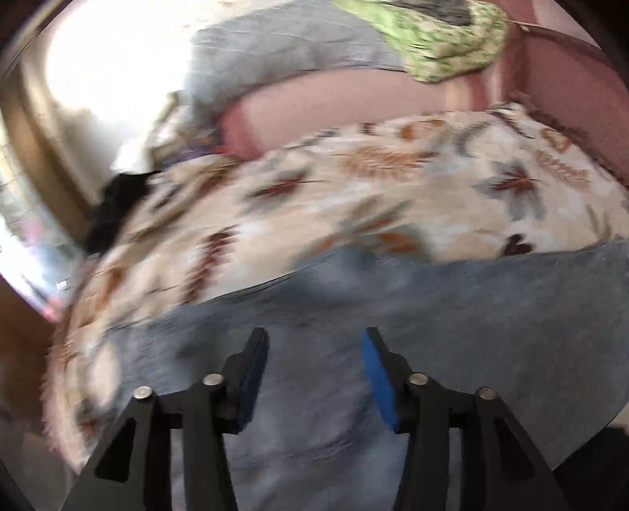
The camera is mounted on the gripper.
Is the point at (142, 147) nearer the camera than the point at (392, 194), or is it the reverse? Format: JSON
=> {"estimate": "point at (392, 194)"}
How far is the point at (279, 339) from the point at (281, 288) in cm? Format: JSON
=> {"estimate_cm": 6.1}
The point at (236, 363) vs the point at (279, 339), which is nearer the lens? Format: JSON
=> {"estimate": "point at (236, 363)"}
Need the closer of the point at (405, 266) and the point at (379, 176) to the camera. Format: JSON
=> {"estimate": "point at (405, 266)"}
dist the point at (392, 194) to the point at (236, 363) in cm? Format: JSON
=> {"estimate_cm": 29.3}
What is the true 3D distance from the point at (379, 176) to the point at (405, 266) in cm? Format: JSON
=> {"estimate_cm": 19.3}
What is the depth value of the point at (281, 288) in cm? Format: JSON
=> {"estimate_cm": 22.1}
